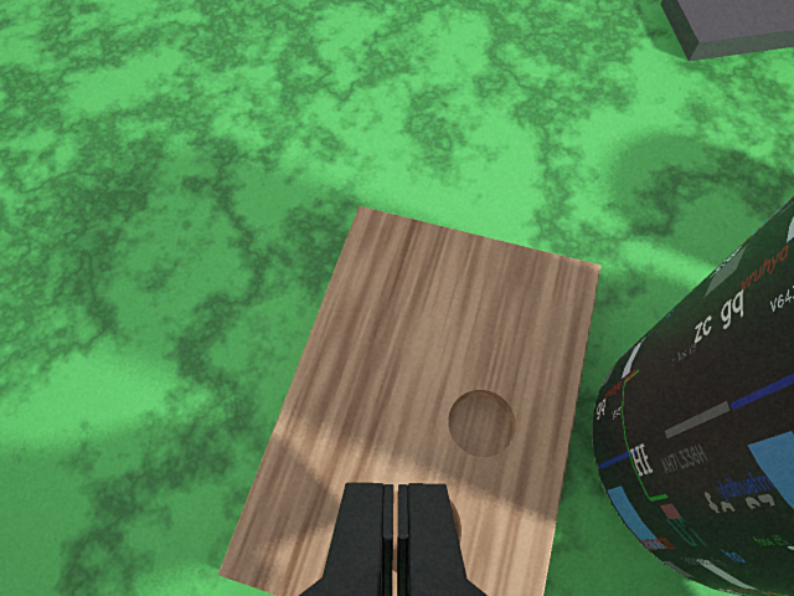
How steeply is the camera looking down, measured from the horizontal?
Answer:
66°
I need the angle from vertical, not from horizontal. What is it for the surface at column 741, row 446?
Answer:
0°
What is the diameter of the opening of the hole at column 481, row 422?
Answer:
2 cm
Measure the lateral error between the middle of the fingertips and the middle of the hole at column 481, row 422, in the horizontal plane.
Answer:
4 cm
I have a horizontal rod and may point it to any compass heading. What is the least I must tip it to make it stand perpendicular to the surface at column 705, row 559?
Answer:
0°
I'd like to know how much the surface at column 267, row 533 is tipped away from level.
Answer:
0°
